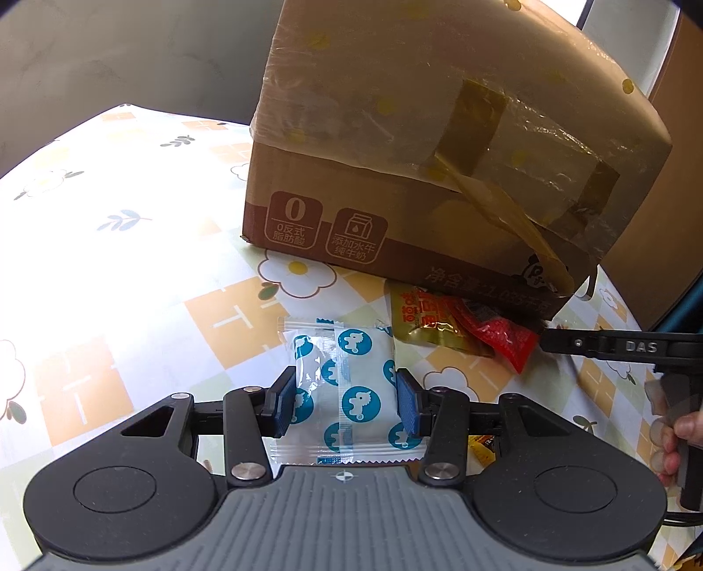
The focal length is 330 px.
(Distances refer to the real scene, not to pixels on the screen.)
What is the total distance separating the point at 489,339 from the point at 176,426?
210 millimetres

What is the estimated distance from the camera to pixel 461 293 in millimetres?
257

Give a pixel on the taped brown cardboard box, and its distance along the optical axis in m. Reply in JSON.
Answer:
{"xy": [417, 167], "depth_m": 0.182}

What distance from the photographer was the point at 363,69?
14.3 centimetres

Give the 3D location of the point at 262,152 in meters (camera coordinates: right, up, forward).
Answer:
(-0.052, 0.088, 0.183)

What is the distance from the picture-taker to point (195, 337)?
17.4cm

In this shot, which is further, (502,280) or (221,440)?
(502,280)

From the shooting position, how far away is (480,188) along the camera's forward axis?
172 mm

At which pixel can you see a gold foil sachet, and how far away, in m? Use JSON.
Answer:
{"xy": [421, 325], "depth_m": 0.226}

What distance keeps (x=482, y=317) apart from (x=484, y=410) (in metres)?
0.174

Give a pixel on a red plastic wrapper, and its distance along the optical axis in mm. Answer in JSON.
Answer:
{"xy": [505, 338], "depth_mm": 221}

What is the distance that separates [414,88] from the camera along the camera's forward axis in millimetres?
149

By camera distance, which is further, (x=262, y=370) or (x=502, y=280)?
(x=502, y=280)

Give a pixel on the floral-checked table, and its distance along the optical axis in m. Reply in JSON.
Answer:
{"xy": [132, 264], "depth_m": 0.194}

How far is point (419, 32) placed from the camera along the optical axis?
0.409 feet

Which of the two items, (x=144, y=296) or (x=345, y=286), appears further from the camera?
(x=345, y=286)

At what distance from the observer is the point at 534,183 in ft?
0.590

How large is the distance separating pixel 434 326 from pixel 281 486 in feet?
0.613

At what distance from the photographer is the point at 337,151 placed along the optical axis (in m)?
0.179

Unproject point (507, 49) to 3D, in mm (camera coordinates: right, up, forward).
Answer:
(85, 131, 122)

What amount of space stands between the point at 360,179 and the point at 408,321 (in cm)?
10.2
